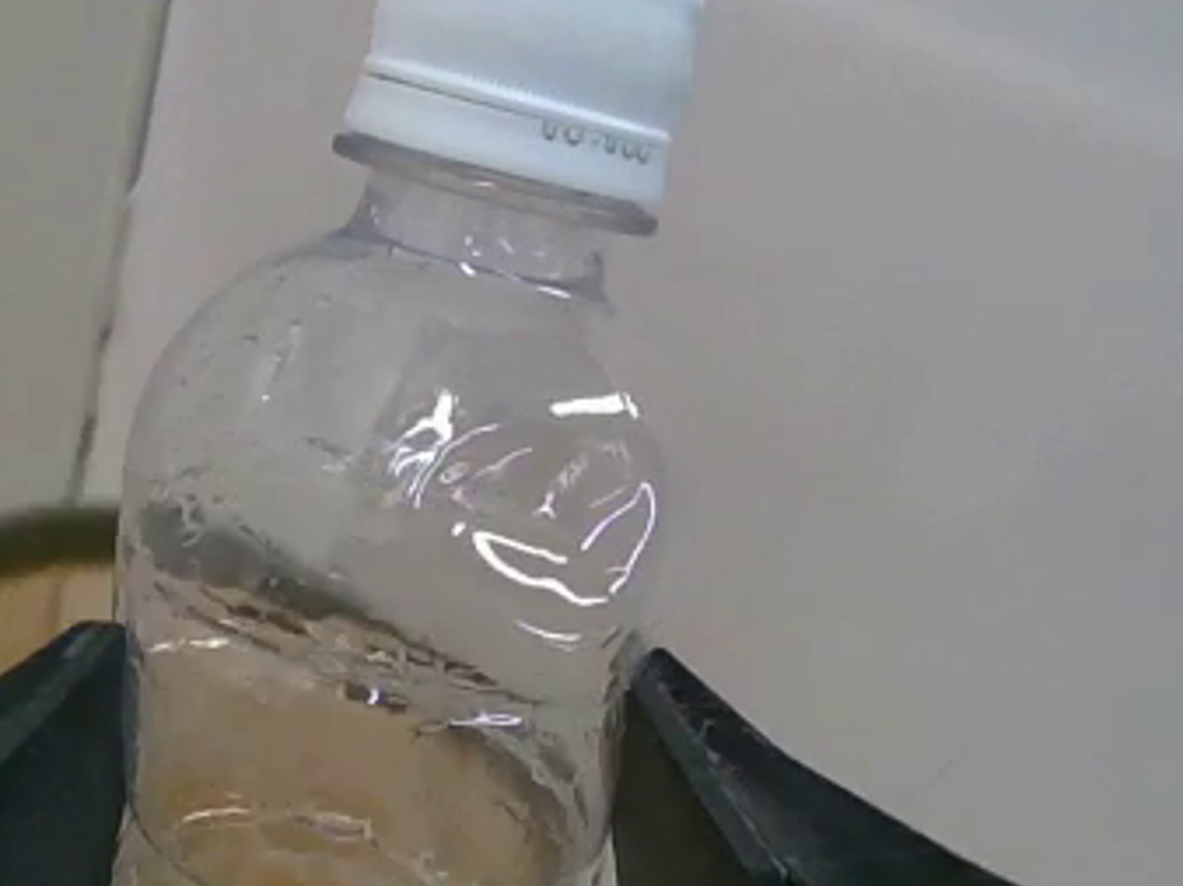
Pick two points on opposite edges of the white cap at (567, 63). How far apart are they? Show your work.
Actual size ~ 2.9 cm
Endpoints: (376, 13), (684, 95)
Size in pixels = sqrt((684 - 376)**2 + (95 - 13)**2) = 319 px
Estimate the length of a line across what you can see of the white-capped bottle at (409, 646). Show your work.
Actual size ~ 5.1 cm
Endpoints: (128, 617), (623, 669)
Size in pixels = sqrt((623 - 128)**2 + (669 - 617)**2) = 498 px
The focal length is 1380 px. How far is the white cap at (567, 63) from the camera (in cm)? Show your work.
Depth = focal length * actual size / size in pixels = 1380 * 2.9 / 319 = 12.5 cm
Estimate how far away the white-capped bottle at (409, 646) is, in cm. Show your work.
Depth = focal length * actual size / size in pixels = 1380 * 5.1 / 498 = 14.1 cm
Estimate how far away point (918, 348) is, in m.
0.567
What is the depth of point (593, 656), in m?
0.139
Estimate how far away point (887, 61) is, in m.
0.537
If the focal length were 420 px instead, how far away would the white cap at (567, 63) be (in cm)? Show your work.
Depth = focal length * actual size / size in pixels = 420 * 2.9 / 319 = 3.8 cm
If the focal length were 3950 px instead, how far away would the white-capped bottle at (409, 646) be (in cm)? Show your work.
Depth = focal length * actual size / size in pixels = 3950 * 5.1 / 498 = 40.5 cm
